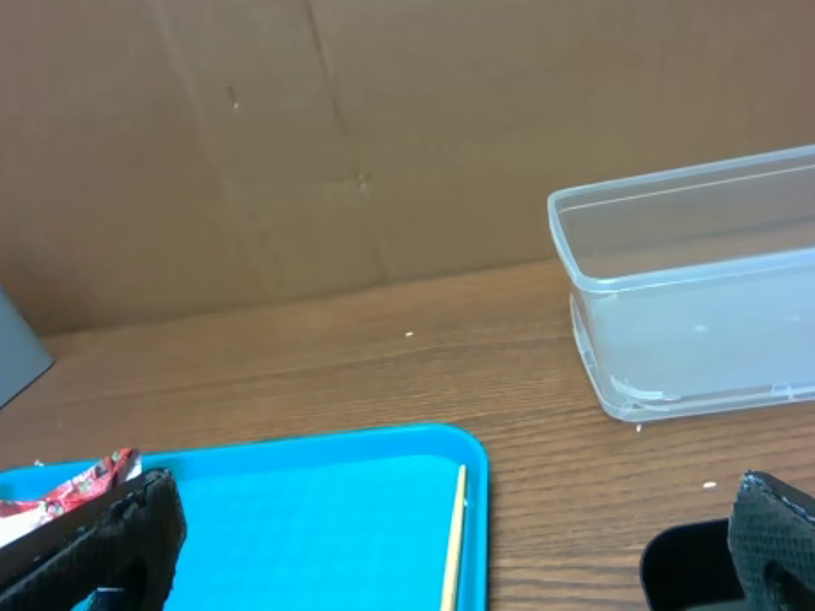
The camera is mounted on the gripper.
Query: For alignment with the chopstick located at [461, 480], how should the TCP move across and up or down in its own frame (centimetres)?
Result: The gripper should go 0.3 cm right and 18.0 cm down.
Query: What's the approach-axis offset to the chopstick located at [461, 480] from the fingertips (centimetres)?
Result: The chopstick located at [461, 480] is 19.9 cm ahead.
